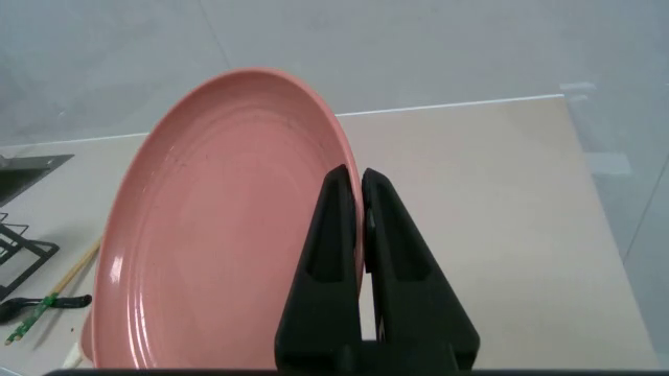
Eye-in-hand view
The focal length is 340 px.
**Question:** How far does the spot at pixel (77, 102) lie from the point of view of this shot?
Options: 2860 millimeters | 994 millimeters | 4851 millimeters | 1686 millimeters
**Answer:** 994 millimeters

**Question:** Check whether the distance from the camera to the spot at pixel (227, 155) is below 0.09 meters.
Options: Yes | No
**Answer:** No

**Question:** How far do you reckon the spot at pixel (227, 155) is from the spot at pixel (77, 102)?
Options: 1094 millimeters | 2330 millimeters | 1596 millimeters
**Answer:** 1094 millimeters

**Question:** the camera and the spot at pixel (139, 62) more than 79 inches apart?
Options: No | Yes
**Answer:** No

